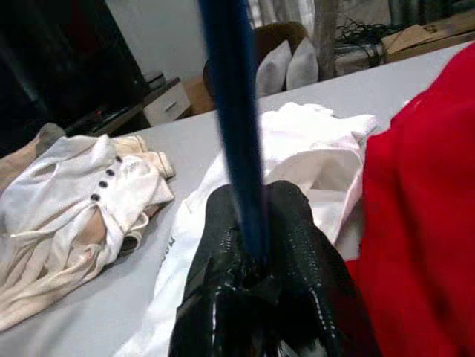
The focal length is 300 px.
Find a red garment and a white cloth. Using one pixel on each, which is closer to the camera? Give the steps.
Red garment: at (414, 269), depth ≈ 14.2 cm
White cloth: at (50, 202), depth ≈ 35.1 cm
Comparison: 14.2 < 35.1
Answer: red garment
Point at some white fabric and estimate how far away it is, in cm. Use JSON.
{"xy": [323, 148], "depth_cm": 24.9}
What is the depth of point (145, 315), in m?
0.249
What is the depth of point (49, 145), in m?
0.376
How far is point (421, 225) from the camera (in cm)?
14.2
